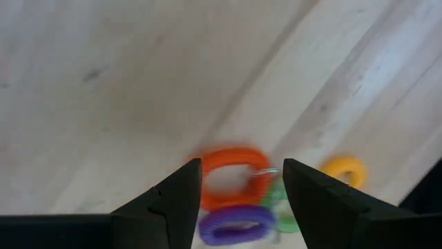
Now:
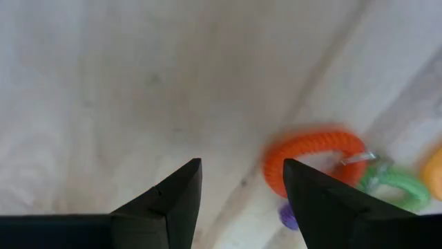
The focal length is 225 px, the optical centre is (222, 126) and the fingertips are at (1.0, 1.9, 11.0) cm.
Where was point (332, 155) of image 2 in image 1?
[246, 170]
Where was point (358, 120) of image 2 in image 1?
[265, 141]
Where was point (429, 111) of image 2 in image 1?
[311, 141]
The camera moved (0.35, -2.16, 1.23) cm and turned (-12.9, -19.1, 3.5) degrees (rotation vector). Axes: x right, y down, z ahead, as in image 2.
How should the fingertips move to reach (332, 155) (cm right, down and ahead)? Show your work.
In image 1: (246, 170)
Lens distortion: small
Corrected for the turn = (246, 170) rotated by (12.9, 19.1, -3.5) degrees = (328, 116)
Parallax in y = 116 - 155 = -39 px
Pixels from centre = 116 - 126 = -10 px
Depth = (focal length × move down - pixels from centre × move ahead) / parallax = (225 × (-2.16) - (-10) × 1.23) / (-39) = (-486 - (-12.3)) / (-39) = -473.7 / (-39) = 12.1 cm
Right of the camera = (x - centre x) × depth / focal length = (332 - 222) × 12.1 / 225 = 5.9 cm
Down from the camera = (y - centre y) × depth / focal length = (155 - 126) × 12.1 / 225 = 1.6 cm
From the fingertips = (right, down, depth) - fingertips = (5.9, 1.6, 12.1) - (1.0, 1.9, 11.0) = (4.9, -0.3, 1.1) cm
Between the fingers? maybe
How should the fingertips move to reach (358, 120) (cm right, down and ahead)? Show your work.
In image 1: (265, 141)
Lens distortion: small
Corrected for the turn = (265, 141) rotated by (12.9, 19.1, -3.5) degrees = (352, 82)
Parallax in y = 82 - 120 = -38 px
Pixels from centre = 82 - 126 = -44 px
Depth = (focal length × move down - pixels from centre × move ahead) / parallax = (225 × (-2.16) - (-44) × 1.23) / (-38) = (-486 - (-54.12)) / (-38) = -431.88 / (-38) = 11.4 cm
Right of the camera = (x - centre x) × depth / focal length = (358 - 222) × 11.4 / 225 = 6.9 cm
Down from the camera = (y - centre y) × depth / focal length = (120 - 126) × 11.4 / 225 = -0.3 cm
From the fingertips = (right, down, depth) - fingertips = (6.9, -0.3, 11.4) - (1.0, 1.9, 11.0) = (5.9, -2.2, 0.4) cm
Between the fingers? no
